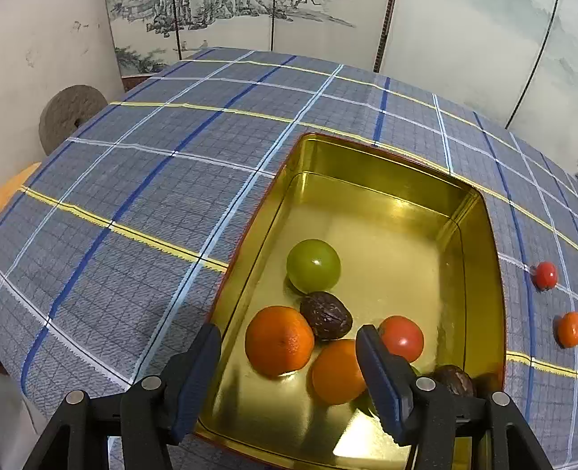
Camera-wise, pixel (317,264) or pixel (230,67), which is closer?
pixel (317,264)
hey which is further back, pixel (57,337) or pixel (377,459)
pixel (57,337)
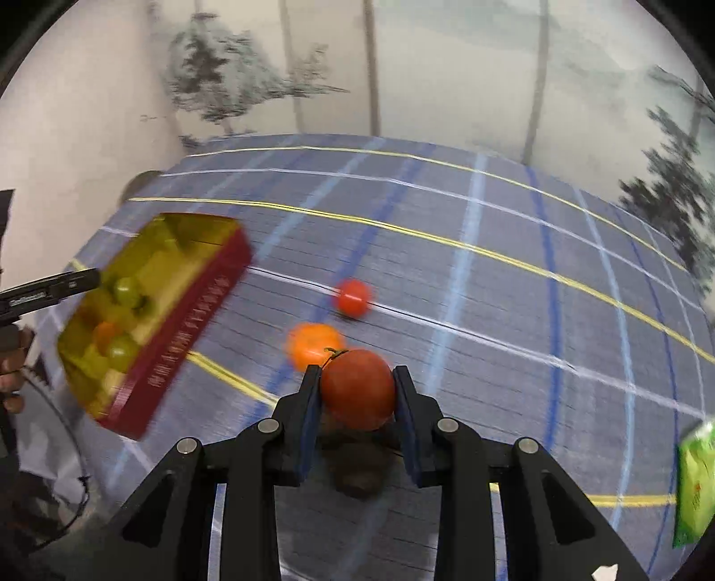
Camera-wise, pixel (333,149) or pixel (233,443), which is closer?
pixel (233,443)
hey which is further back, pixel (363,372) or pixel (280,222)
pixel (280,222)
